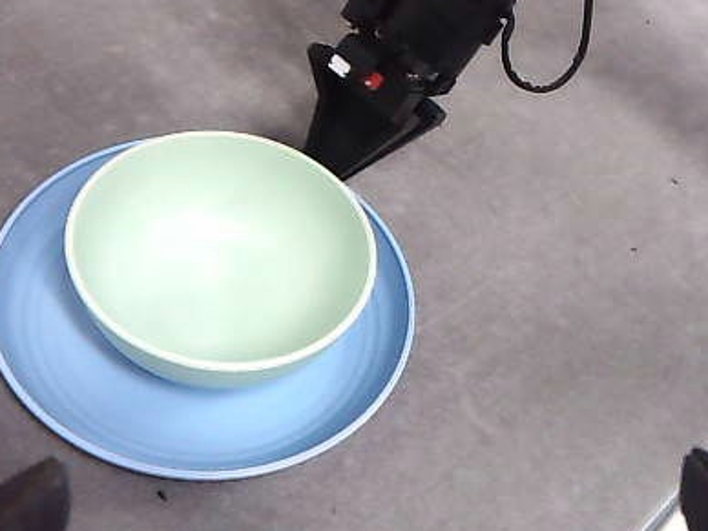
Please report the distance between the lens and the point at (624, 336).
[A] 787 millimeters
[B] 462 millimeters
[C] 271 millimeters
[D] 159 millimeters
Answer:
B
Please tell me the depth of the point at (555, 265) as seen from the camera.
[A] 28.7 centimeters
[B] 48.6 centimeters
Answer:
B
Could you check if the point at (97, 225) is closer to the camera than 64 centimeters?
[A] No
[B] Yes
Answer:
B
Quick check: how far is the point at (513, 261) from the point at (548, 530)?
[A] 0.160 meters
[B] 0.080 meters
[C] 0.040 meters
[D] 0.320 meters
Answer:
A
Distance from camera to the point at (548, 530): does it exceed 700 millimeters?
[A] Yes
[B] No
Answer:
B
